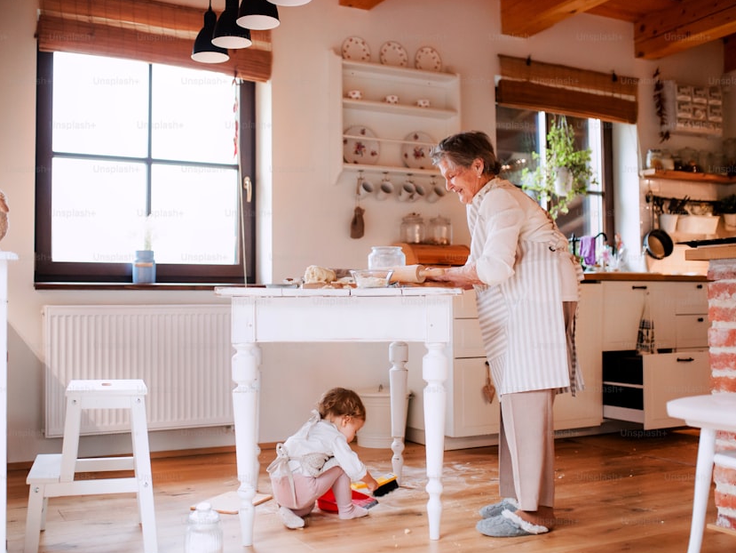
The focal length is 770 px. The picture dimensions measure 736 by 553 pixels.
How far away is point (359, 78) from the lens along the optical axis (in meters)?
4.38

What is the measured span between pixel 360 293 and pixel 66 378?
178 centimetres

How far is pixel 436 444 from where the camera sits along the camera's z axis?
2.43 m

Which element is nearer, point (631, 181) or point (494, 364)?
point (494, 364)

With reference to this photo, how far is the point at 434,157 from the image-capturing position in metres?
2.73

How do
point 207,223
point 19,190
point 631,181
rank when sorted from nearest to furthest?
point 19,190, point 207,223, point 631,181

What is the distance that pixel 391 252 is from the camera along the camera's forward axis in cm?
276

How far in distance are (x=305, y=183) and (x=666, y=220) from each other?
8.80 ft

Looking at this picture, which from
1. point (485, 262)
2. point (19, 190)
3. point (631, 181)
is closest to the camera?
point (485, 262)

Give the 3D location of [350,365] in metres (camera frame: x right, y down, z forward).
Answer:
(-0.10, 0.50, 4.29)

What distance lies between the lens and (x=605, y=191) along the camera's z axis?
5477mm

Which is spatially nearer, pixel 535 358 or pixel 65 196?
pixel 535 358

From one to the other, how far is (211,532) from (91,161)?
2.41 meters

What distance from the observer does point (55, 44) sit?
3.54 m

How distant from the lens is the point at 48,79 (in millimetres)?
3697

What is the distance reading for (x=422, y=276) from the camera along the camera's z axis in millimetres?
2561

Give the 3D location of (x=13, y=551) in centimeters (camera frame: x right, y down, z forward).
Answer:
(-105, 82, 226)

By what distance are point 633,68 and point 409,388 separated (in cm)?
291

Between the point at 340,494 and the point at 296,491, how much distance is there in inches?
6.8

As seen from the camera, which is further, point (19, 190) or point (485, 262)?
point (19, 190)

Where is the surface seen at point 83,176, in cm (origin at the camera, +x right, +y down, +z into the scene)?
(-143, -50, 381)

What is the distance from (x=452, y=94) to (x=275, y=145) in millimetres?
1158

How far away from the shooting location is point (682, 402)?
6.18ft
